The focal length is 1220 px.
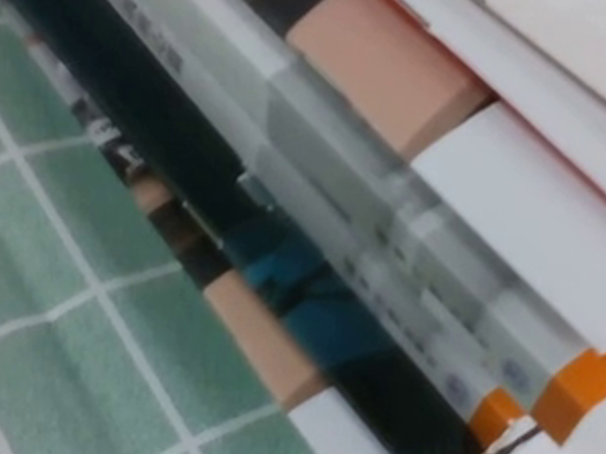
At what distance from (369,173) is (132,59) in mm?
90

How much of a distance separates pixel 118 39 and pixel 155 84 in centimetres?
1.5

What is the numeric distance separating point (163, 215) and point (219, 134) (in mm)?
22

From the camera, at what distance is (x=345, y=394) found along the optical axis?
0.780 ft

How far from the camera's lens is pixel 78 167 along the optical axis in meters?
0.332

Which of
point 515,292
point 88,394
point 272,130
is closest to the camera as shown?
point 515,292

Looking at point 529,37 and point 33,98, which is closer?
point 529,37

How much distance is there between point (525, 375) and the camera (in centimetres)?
19.8

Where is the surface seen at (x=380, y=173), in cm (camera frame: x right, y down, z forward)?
(1.3, -0.9, 21.1)

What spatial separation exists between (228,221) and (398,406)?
0.182 feet

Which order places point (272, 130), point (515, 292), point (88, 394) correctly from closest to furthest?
point (515, 292)
point (272, 130)
point (88, 394)

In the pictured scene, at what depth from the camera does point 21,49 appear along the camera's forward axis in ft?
1.162

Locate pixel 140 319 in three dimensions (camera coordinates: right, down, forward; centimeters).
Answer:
(-4.1, 2.3, 30.6)

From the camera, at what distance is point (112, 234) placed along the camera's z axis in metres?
0.321

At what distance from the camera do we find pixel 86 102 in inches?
11.22

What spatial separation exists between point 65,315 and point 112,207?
36 millimetres

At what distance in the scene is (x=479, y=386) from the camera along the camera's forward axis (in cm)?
22.3

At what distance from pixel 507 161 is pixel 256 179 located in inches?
2.88

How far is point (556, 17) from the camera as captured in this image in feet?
0.712

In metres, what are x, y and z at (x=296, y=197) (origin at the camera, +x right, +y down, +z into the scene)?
(-0.001, -0.006, 0.246)

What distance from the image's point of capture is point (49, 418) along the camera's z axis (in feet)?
0.936

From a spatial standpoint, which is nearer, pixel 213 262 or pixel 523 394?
pixel 523 394
